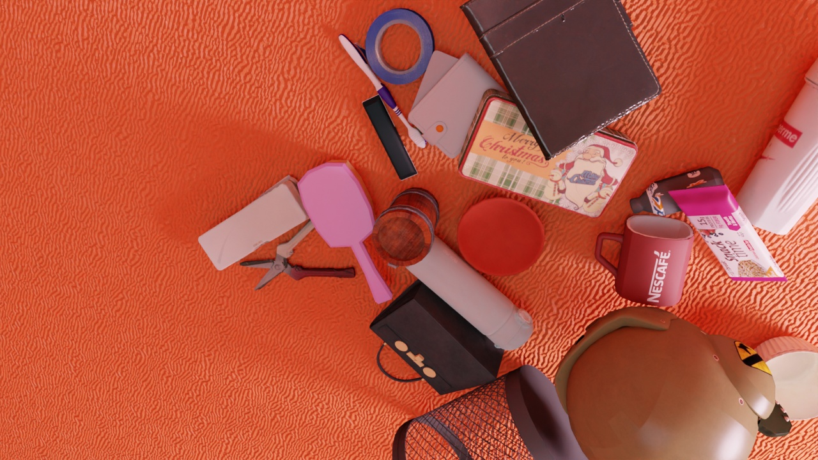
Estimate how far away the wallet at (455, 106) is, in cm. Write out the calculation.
Edge pixels: (489, 74), (426, 142)
Physical span parallel to the image plane ≈ 12.1 cm
Span in pixels = sqrt((489 - 426)^2 + (142 - 74)^2) = 93 px
Focal length ≈ 590 px
Distance from the camera = focal length * physical span / span in pixels = 590 * 12.1 / 93 = 76.8 cm
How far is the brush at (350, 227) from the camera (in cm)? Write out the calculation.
Edge pixels: (319, 164), (382, 303)
Physical span parallel to the image plane ≈ 22.6 cm
Span in pixels = sqrt((382 - 319)^2 + (303 - 164)^2) = 153 px
Distance from the camera = focal length * physical span / span in pixels = 590 * 22.6 / 153 = 87.2 cm
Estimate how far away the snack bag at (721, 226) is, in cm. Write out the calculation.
Edge pixels: (669, 191), (786, 279)
Physical span parallel to the image plane ≈ 18.3 cm
Span in pixels = sqrt((786 - 669)^2 + (279 - 191)^2) = 146 px
Distance from the camera = focal length * physical span / span in pixels = 590 * 18.3 / 146 = 74.0 cm
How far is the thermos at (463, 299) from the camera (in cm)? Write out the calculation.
Edge pixels: (426, 256), (526, 342)
Physical span parallel to the image plane ≈ 19.6 cm
Span in pixels = sqrt((526 - 426)^2 + (342 - 256)^2) = 132 px
Distance from the camera = focal length * physical span / span in pixels = 590 * 19.6 / 132 = 87.6 cm
